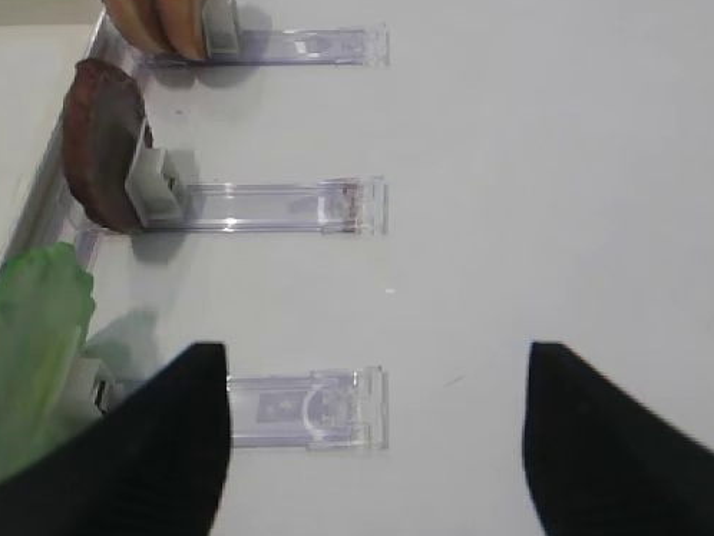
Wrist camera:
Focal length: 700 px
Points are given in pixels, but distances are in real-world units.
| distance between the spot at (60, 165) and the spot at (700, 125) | 36.3 centimetres |
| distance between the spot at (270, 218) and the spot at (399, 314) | 9.2 centimetres |
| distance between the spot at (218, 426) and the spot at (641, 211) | 32.5 centimetres |
